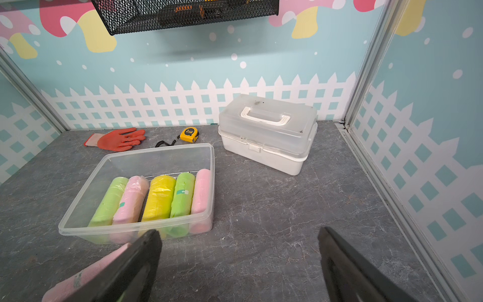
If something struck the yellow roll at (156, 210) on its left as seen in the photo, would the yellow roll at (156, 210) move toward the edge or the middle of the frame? the middle
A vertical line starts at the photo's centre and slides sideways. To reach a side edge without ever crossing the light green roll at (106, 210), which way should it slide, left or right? right
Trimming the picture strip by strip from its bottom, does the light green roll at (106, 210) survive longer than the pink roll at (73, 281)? yes
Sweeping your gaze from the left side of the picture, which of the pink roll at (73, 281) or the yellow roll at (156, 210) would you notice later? the yellow roll
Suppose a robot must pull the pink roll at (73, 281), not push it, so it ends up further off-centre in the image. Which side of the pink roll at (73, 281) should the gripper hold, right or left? left
